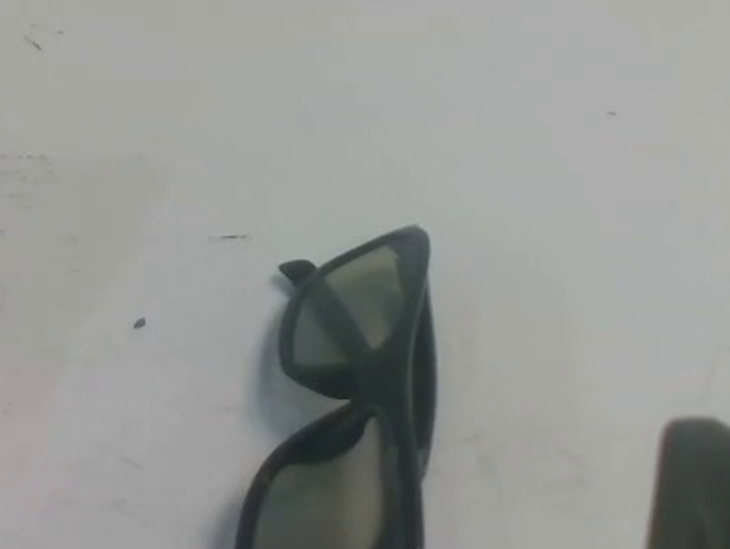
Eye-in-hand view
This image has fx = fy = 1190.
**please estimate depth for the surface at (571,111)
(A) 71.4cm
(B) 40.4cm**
(B)

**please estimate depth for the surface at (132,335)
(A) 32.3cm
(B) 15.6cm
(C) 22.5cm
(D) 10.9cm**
(A)

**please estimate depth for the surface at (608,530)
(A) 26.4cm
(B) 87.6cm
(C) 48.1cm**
(A)

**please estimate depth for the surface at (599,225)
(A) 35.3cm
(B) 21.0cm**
(A)

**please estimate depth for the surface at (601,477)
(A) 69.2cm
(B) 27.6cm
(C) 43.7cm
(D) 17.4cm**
(B)

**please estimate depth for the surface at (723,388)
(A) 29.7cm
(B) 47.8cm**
(A)

